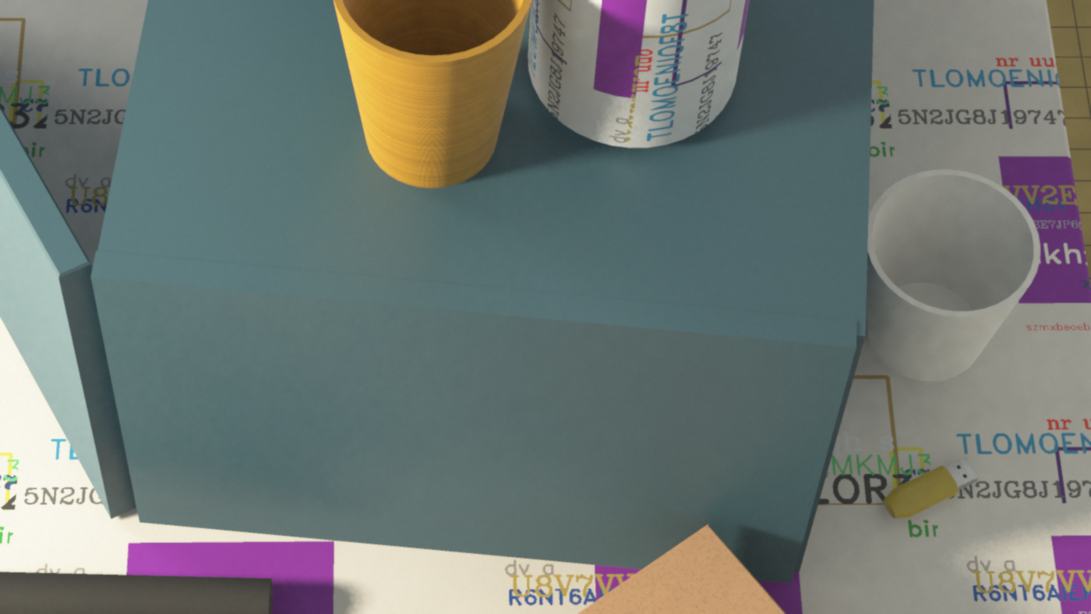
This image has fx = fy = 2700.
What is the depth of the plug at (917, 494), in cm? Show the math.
Real size ~ 4.7 cm
Endpoints: (887, 510), (972, 467)
Apparent size = sqrt((972 - 887)**2 + (510 - 467)**2) = 95 px
Depth = focal length * real size / apparent size = 2700 * 4.7 / 95 = 133.6 cm
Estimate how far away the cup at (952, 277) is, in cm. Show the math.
Real size ~ 10.0 cm
Endpoints: (950, 377), (955, 170)
Apparent size = sqrt((955 - 950)**2 + (377 - 170)**2) = 207 px
Depth = focal length * real size / apparent size = 2700 * 10.0 / 207 = 130.4 cm
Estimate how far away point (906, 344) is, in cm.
125.7
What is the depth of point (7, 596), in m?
1.184
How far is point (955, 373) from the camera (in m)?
1.286
